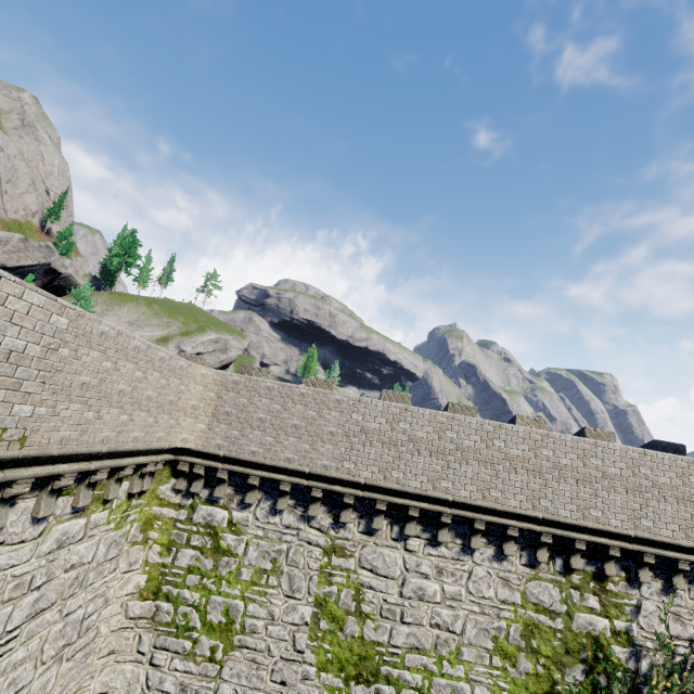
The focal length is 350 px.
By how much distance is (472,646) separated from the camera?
32.7ft

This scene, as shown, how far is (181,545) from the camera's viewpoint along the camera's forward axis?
34.8 ft

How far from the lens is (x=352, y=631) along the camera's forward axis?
10.0 metres

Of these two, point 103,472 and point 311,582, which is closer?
point 103,472

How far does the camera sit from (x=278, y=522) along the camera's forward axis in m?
10.8

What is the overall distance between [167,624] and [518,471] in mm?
11345

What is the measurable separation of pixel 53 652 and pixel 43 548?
2.93m

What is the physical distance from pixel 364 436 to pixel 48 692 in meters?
9.36

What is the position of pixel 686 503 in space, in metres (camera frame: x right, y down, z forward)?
(10.27, 4.73, 10.48)

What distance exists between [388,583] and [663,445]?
13599 millimetres

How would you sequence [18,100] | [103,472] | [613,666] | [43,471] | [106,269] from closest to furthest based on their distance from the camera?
1. [43,471]
2. [103,472]
3. [613,666]
4. [106,269]
5. [18,100]

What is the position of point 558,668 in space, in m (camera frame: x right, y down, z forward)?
(6.01, 9.12, 9.84)

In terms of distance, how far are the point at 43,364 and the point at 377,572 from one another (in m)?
9.96

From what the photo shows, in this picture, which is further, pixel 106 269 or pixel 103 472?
pixel 106 269

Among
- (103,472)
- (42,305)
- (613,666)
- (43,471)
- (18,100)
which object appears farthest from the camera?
(18,100)

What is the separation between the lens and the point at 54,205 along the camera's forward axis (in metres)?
61.3

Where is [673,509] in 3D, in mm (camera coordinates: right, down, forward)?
(9841, 4880, 10445)

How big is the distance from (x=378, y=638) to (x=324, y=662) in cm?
166

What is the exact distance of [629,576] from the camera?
10438 millimetres

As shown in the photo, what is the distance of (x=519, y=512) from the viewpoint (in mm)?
10352

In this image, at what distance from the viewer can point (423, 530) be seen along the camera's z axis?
1073 centimetres

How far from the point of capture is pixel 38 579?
22.9 ft
